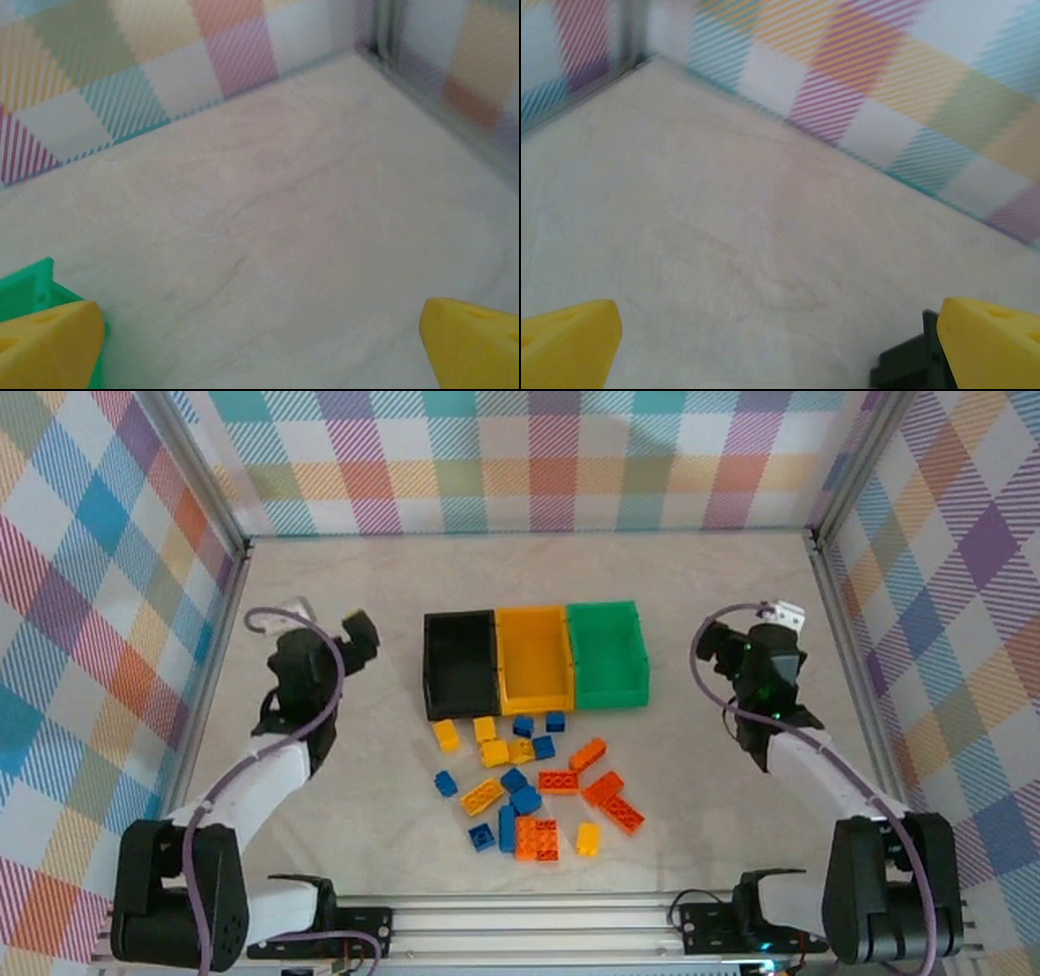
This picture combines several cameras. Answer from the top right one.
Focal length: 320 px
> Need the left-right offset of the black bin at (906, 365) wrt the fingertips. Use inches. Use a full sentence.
Seen from the wrist camera, the black bin at (906, 365) is offset from the fingertips by 3.7 inches right.
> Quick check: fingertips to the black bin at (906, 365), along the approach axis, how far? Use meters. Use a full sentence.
The black bin at (906, 365) lies ahead of the gripper tips, along the gripper axis, by 0.084 meters.
